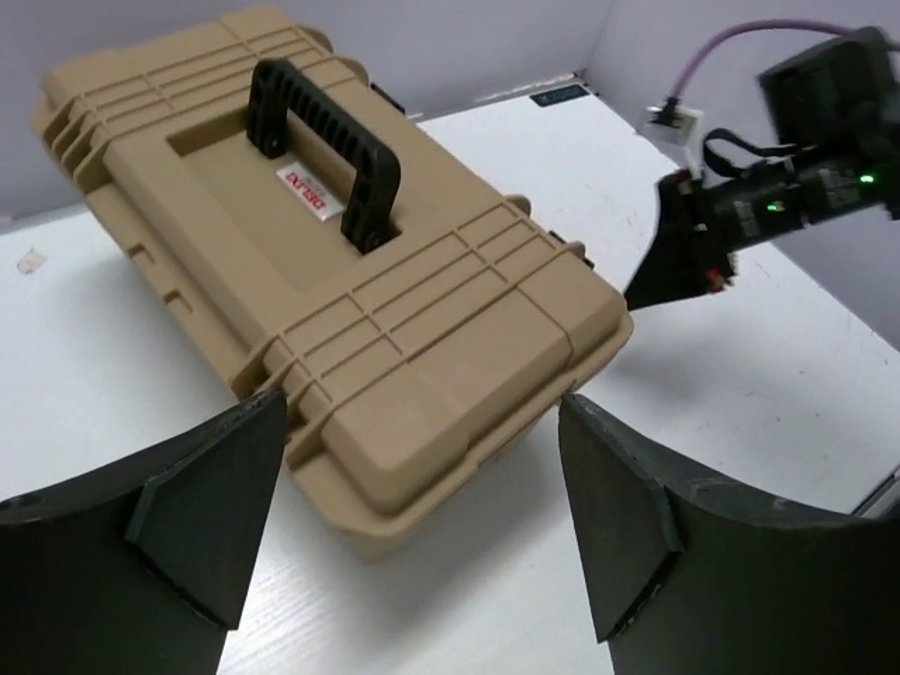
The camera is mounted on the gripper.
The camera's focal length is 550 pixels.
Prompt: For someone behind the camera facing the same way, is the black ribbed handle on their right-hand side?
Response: no

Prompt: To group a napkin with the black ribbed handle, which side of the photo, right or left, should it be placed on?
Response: left

